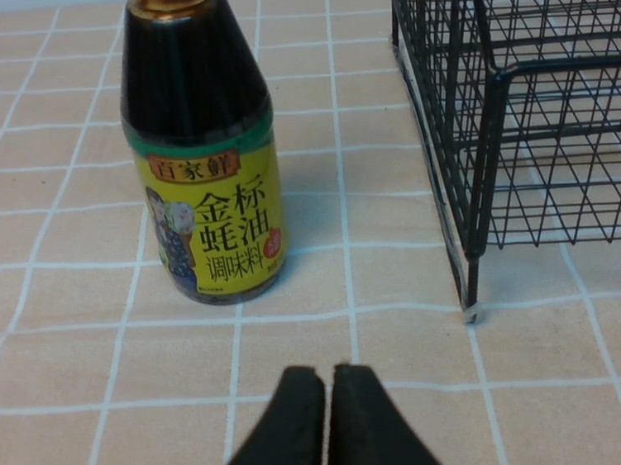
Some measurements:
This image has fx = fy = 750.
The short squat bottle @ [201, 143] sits ten inches from the camera.
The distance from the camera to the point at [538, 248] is thirteen inches.
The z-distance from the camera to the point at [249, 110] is eleven inches.
